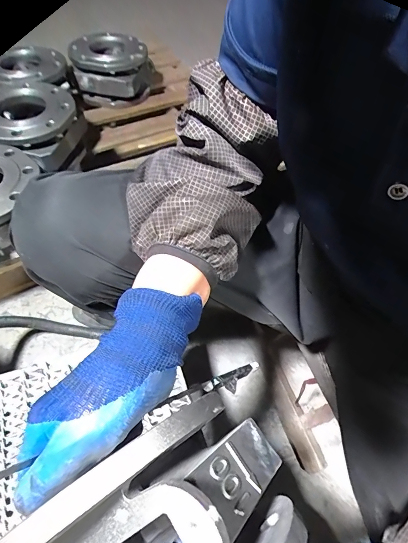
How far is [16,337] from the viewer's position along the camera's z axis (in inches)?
26.34

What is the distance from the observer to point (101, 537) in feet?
0.673

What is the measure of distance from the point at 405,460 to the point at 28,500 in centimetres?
27.3

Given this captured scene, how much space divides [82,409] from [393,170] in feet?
0.718

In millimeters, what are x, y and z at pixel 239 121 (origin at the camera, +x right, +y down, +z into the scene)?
(28, -116, 257)

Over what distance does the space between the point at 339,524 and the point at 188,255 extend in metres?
0.552

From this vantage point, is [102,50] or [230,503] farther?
[102,50]

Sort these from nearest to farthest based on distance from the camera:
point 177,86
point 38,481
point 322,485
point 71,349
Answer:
point 38,481, point 322,485, point 71,349, point 177,86

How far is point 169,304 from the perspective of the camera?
22.3cm

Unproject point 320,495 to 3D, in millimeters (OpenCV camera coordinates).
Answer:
(193, 372, 553)

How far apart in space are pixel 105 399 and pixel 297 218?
273mm

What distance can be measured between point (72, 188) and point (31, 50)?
854 mm

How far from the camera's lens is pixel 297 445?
0.585m

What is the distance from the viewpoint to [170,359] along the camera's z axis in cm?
21.5

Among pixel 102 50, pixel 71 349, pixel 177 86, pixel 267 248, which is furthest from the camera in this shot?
pixel 177 86

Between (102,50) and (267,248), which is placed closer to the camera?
(267,248)

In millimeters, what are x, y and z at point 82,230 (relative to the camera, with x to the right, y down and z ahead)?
(-105, -36, 289)

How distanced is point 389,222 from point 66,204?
0.252m

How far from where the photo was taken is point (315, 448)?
0.569 m

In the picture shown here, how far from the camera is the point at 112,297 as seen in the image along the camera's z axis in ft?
1.113

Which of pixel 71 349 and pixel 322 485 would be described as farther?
pixel 71 349

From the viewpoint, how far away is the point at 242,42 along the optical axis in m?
0.228

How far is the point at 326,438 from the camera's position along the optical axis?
603 millimetres
